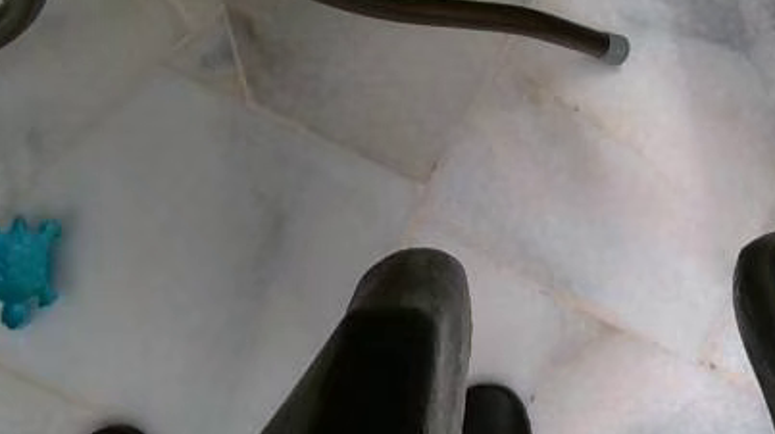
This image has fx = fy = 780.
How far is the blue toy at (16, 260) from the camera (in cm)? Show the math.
Real span ≈ 9.1 cm
Endpoints: (16, 217), (16, 327)
Span in pixels = 327 - 217 = 110 px
Distance from the camera = focal length × real span / span in pixels = 780 × 9.1 / 110 = 64.5 cm
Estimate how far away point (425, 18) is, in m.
0.559
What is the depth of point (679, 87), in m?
0.688
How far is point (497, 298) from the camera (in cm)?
66.1
